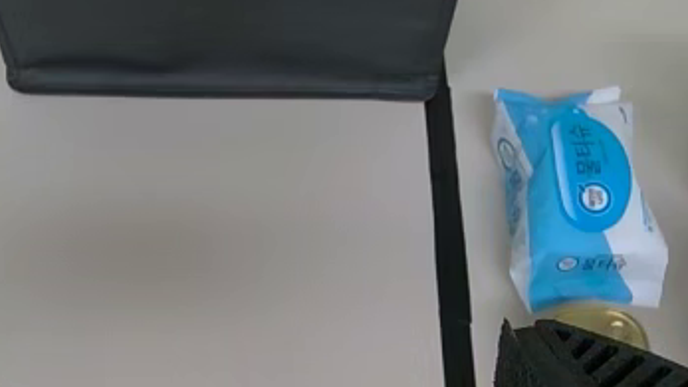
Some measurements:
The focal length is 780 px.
width of the blue-white wipes pack at (589, 245)?
(A) 4.1 centimetres (B) 14.6 centimetres (C) 7.7 centimetres
Answer:
(C) 7.7 centimetres
Report the longest visible dimension of the blue-white wipes pack at (589, 245).
(A) 12.8 centimetres (B) 86.3 centimetres (C) 24.2 centimetres (D) 45.7 centimetres
Answer:
(A) 12.8 centimetres
The blue-white wipes pack at (589, 245) is how far from the camera?
(A) 44.5 centimetres (B) 11.0 centimetres (C) 22.1 centimetres
Answer:
(A) 44.5 centimetres
